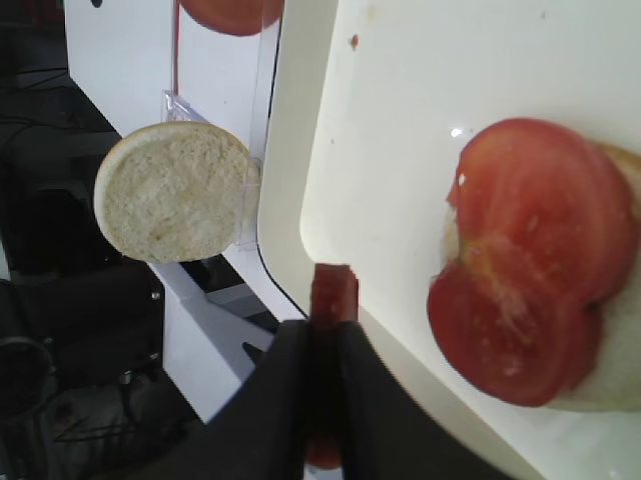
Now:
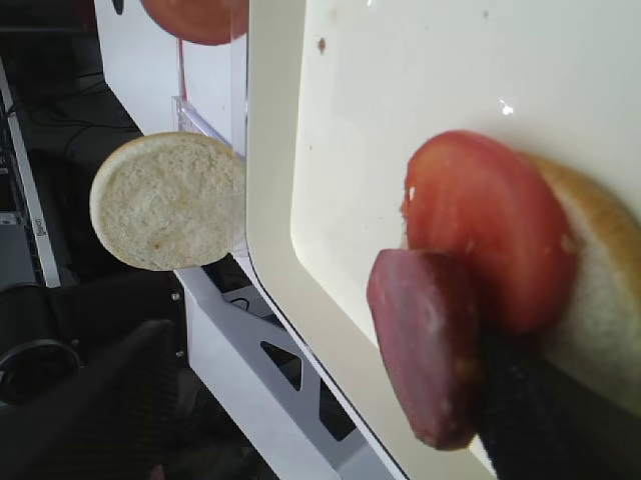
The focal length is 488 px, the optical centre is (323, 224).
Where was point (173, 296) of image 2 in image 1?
[153, 295]
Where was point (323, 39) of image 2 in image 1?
[356, 35]
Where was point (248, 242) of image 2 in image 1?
[258, 233]
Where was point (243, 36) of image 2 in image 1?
[275, 24]
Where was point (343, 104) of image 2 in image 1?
[373, 98]
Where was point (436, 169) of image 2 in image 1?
[496, 152]
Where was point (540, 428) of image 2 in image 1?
on the gripper
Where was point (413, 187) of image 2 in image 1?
[463, 175]
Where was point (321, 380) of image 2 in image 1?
hidden
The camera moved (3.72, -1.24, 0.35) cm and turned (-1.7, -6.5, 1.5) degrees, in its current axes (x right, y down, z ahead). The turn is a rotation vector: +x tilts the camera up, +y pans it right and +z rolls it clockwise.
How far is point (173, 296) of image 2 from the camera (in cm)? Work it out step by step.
Same point in image 1: (153, 295)
Lens distortion: small
Without the rotation = (153, 295) rotated by (1.7, 6.5, -1.5) degrees = (215, 282)
Shift in x = 215 − 173 = 42 px
Pixels from centre = 215 − 323 = -108 px
Depth = (focal length × move right − pixels from centre × move ahead) / shift = (488 × 3.72 − (-108) × 0.35) / 42 = (1815.36 − (-37.8)) / 42 = 1853.16 / 42 = 44.1 cm
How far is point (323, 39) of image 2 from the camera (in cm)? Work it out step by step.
Same point in image 1: (356, 35)
Lens distortion: small
Without the rotation = (356, 35) rotated by (1.7, 6.5, -1.5) degrees = (408, 14)
Shift in x = 408 − 323 = 85 px
Pixels from centre = 408 − 323 = 85 px
Depth = (focal length × move right − pixels from centre × move ahead) / shift = (488 × 3.72 − 85 × 0.35) / 85 = (1815.36 − 29.75) / 85 = 1785.61 / 85 = 21.0 cm
